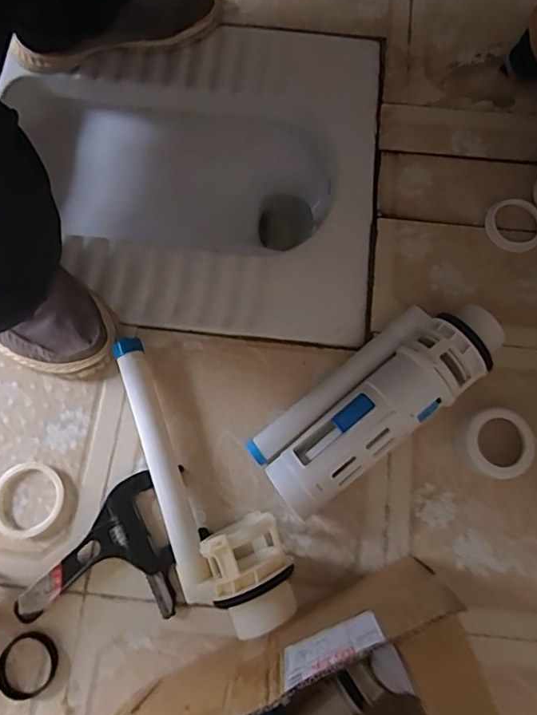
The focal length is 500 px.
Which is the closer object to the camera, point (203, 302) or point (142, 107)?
point (203, 302)

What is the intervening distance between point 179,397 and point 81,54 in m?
0.49

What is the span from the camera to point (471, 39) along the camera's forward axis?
24.64 inches

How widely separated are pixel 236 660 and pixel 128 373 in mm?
283

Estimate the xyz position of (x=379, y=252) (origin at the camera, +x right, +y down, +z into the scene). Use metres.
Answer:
(0.137, -0.132, 0.596)

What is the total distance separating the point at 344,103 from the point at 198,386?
1.376 feet

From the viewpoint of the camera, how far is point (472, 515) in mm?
532

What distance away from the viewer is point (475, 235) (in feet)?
1.96

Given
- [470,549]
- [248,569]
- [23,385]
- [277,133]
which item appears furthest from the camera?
[277,133]

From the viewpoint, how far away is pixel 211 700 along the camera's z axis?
1.294 feet

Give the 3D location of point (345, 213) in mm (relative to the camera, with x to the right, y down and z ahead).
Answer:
(99, -186, 612)

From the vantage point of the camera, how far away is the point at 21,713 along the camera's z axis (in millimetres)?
528

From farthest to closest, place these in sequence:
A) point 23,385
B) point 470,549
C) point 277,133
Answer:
point 277,133 → point 23,385 → point 470,549

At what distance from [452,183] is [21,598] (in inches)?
26.00

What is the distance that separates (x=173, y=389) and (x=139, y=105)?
0.44 meters

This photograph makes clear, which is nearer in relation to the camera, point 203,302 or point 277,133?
point 203,302

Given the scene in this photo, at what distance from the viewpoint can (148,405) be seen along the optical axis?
1.776ft

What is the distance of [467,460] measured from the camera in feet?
1.75

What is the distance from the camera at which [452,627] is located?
40.8cm

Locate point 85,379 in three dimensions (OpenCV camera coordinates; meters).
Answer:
(-0.204, 0.021, 0.576)

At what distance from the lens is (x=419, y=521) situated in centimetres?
53.9

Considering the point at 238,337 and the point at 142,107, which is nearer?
the point at 238,337

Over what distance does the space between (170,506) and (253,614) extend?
0.13m
